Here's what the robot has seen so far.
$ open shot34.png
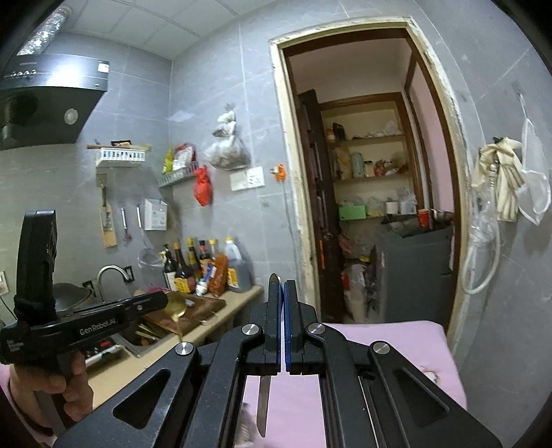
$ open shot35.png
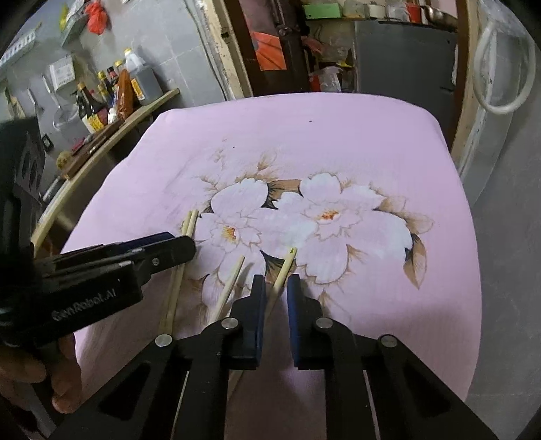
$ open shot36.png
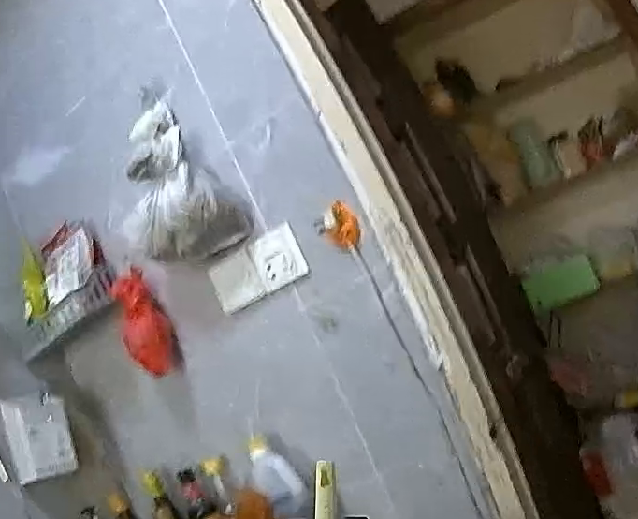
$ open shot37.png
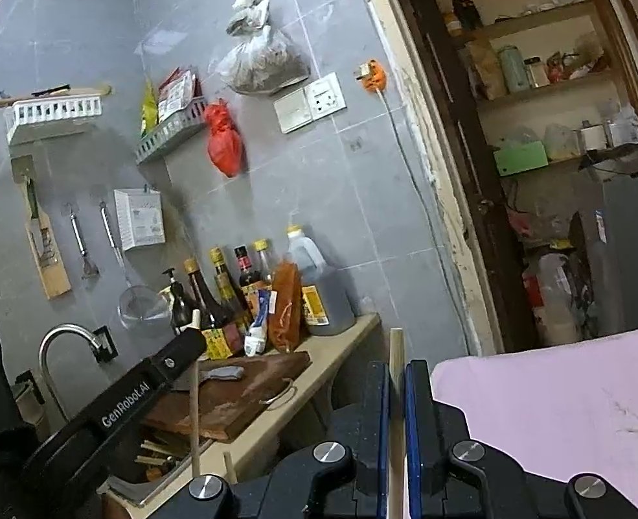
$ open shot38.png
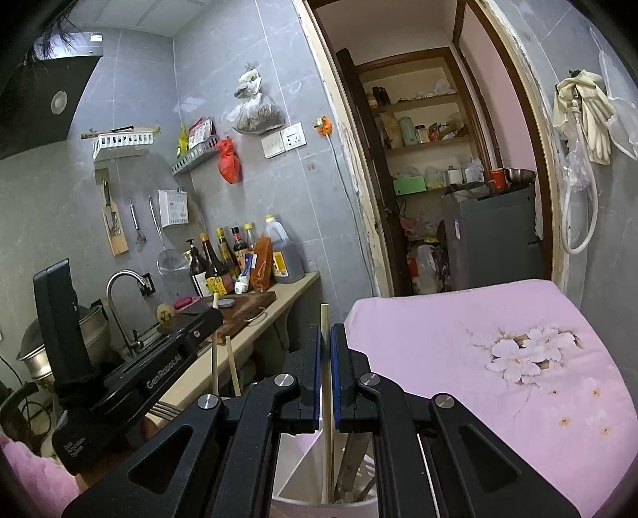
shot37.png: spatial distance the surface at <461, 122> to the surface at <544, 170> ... 24 in
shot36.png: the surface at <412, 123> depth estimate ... 65 in
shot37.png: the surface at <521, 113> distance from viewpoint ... 69 in
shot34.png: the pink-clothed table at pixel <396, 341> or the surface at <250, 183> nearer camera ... The pink-clothed table at pixel <396, 341>
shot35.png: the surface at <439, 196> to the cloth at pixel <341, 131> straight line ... 5 in
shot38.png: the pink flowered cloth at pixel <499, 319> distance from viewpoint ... 14 in
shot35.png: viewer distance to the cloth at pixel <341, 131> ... 8 in
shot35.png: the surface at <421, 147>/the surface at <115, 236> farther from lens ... The surface at <115, 236>
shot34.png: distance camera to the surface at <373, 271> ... 66 in
